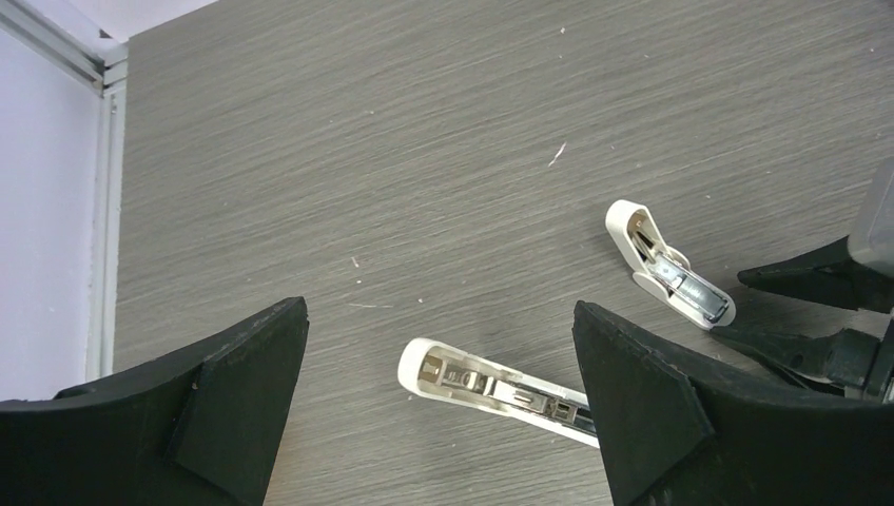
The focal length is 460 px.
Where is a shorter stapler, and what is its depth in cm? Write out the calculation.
Location: (669, 269)
Edge pixels: (645, 289), (682, 254)
Size in pixels = √((682 - 645)² + (289 - 254)²) = 51 px
Physical size ≈ 3.4 cm
Distance from the camera = focal length · physical size / size in pixels = 460 · 3.4 / 51 = 30.7 cm
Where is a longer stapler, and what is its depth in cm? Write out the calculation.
Location: (496, 385)
Edge pixels: (496, 413), (509, 368)
Size in pixels = √((509 - 496)² + (413 - 368)²) = 47 px
Physical size ≈ 2.9 cm
Distance from the camera = focal length · physical size / size in pixels = 460 · 2.9 / 47 = 28.4 cm
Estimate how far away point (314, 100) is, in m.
0.442
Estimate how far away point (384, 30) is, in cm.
44.9
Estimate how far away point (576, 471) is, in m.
0.294
